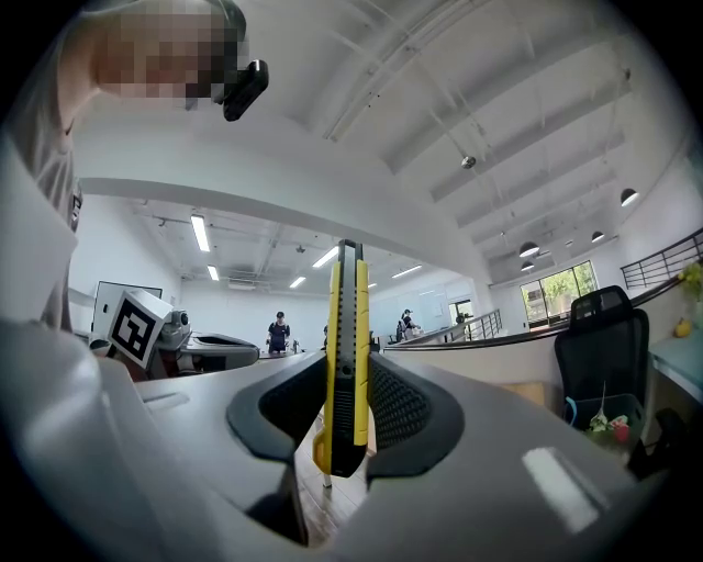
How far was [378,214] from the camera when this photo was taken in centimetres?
194.3

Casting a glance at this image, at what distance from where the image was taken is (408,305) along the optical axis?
19.256 ft

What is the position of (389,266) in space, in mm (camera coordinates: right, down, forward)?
(1433, -426, 6166)

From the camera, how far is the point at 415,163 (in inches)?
100.85

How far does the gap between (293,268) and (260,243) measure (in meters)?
2.00

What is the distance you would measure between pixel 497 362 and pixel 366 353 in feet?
3.97

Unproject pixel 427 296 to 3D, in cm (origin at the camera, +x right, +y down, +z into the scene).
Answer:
(272.5, 69.6, 560.1)

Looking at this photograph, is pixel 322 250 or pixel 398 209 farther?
pixel 322 250

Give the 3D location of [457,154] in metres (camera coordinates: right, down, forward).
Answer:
(1.938, -2.256, 2.318)

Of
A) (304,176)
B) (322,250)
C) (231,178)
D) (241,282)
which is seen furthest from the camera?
(241,282)

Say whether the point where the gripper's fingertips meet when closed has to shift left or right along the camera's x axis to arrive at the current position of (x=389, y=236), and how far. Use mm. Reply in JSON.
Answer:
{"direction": "right", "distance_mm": 467}

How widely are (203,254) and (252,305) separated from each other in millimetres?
2620

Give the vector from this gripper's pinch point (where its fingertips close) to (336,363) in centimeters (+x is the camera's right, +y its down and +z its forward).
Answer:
(-0.3, 0.4, -0.5)

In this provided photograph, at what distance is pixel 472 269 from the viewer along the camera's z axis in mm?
4115

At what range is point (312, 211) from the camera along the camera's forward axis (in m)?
1.39

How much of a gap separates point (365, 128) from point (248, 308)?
6567mm

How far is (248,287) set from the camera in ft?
18.99

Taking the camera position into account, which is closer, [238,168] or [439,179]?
[238,168]

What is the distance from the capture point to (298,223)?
4.812 feet

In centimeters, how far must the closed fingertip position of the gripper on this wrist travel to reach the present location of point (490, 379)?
125.2

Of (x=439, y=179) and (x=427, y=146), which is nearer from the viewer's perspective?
(x=427, y=146)

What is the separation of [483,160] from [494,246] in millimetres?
3973

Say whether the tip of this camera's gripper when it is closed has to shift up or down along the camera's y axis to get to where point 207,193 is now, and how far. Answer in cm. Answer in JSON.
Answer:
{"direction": "up", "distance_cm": 67.1}

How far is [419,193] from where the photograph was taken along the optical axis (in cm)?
301.4

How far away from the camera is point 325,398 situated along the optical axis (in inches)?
3.70

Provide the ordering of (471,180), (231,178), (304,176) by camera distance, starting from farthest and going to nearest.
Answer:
(471,180), (304,176), (231,178)

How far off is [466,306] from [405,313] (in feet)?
7.25
